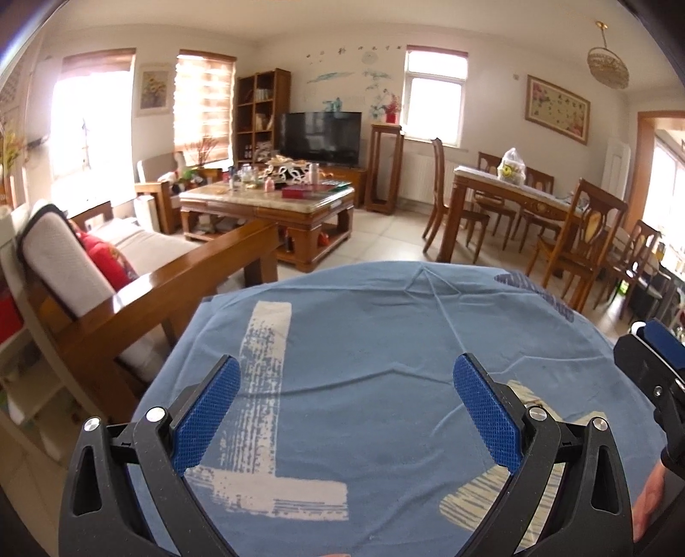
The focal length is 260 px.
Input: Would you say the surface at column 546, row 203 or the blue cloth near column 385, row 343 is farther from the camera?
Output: surface at column 546, row 203
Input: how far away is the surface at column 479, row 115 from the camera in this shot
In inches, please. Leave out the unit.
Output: 93.8
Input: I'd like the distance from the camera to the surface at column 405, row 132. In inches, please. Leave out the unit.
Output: 110.3
